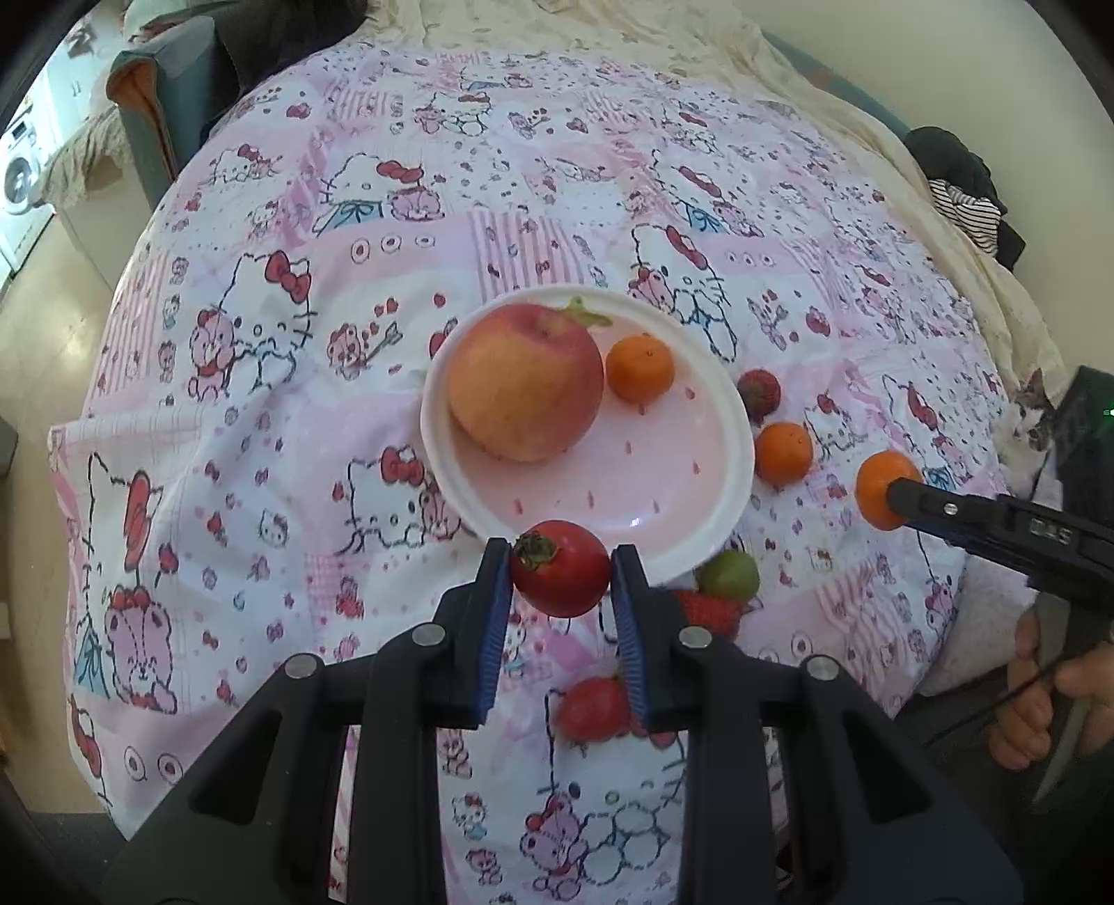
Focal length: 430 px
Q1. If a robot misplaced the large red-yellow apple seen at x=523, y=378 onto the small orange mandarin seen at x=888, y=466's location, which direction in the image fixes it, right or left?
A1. left

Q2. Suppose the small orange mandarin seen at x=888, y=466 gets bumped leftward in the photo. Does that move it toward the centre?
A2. yes

